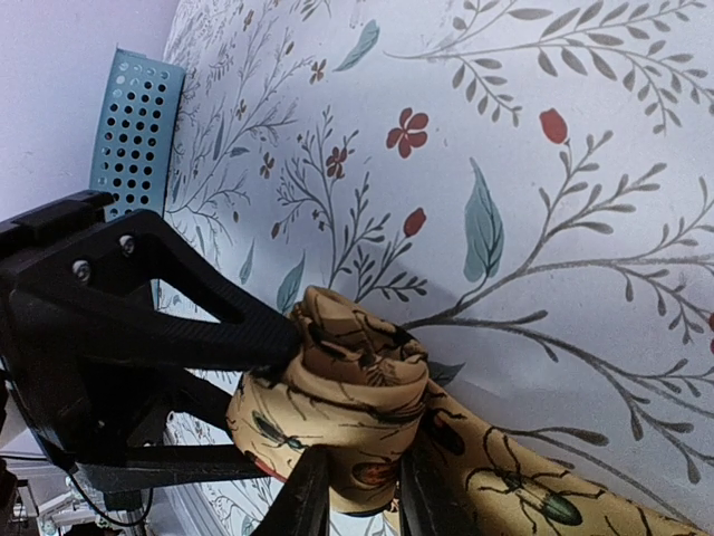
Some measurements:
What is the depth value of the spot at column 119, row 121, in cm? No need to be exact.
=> Estimated at 31 cm.
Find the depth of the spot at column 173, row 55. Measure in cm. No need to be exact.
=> Estimated at 43 cm.
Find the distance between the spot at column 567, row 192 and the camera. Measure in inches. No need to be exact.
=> 3 in from the camera.
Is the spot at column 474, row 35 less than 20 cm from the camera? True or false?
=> True
